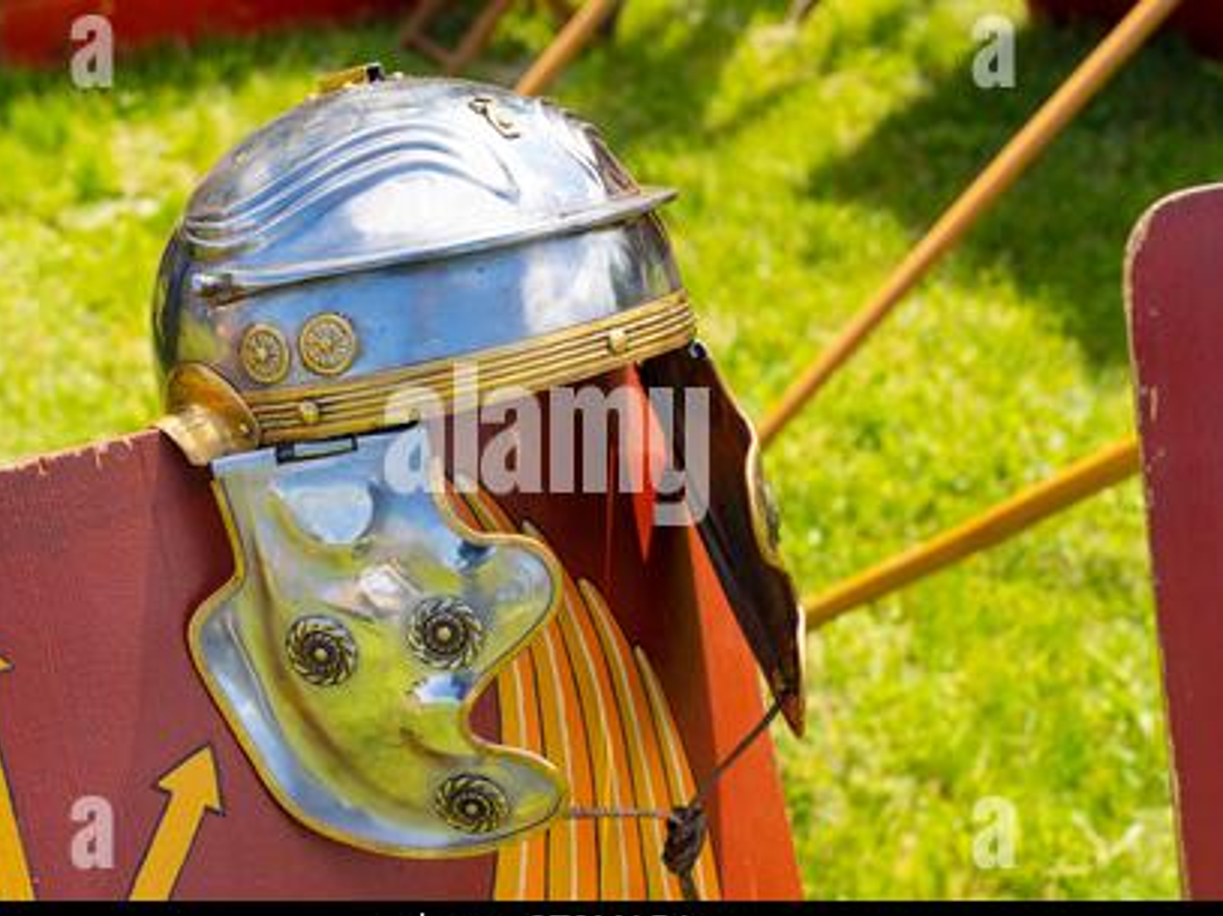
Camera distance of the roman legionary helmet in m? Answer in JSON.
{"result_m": 1.09}
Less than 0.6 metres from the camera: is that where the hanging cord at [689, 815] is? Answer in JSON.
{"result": false}
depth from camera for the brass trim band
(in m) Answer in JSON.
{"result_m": 1.09}
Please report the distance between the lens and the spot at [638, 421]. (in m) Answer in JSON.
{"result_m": 1.29}
